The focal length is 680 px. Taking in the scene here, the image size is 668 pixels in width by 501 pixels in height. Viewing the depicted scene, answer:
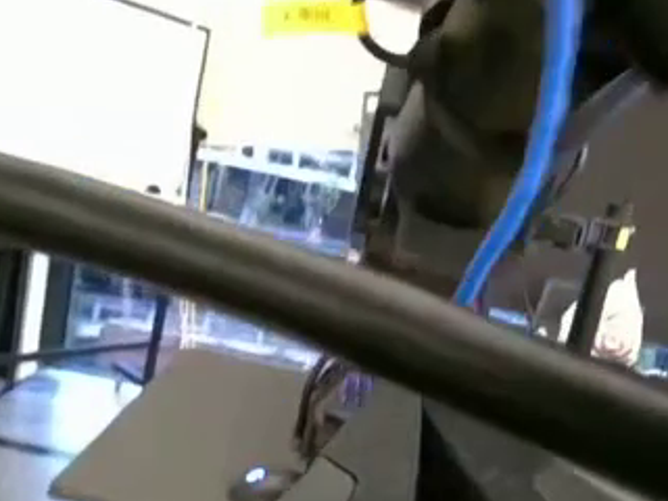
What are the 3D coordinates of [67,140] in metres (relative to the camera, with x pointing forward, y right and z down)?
(2.606, -1.008, -0.413)

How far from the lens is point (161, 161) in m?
2.928

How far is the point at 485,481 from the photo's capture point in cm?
6.8

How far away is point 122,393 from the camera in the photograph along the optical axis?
3.225 m

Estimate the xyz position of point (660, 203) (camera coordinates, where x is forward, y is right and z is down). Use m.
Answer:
(3.076, 1.509, -0.215)

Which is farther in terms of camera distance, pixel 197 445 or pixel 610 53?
pixel 197 445

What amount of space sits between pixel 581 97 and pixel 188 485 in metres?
0.799

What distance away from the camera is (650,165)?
306.4 centimetres

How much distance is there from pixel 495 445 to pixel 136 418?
100.4 centimetres

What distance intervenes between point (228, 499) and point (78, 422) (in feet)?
7.446

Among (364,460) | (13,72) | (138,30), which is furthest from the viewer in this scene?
(138,30)

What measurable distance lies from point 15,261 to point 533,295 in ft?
7.350

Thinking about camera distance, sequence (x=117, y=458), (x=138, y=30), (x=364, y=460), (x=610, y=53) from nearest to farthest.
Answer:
(x=364, y=460) < (x=610, y=53) < (x=117, y=458) < (x=138, y=30)

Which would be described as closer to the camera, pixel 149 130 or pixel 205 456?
pixel 205 456

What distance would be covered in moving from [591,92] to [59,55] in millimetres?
2660

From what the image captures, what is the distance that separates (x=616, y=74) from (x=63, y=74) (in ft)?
8.764

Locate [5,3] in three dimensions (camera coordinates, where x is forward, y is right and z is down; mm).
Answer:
(2333, -1106, -830)

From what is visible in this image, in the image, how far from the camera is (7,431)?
2.667m

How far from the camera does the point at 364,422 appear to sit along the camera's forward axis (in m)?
0.084

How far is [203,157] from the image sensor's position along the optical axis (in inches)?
124.51

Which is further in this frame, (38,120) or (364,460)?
(38,120)

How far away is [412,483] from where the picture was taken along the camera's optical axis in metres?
0.068

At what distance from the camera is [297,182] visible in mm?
3183
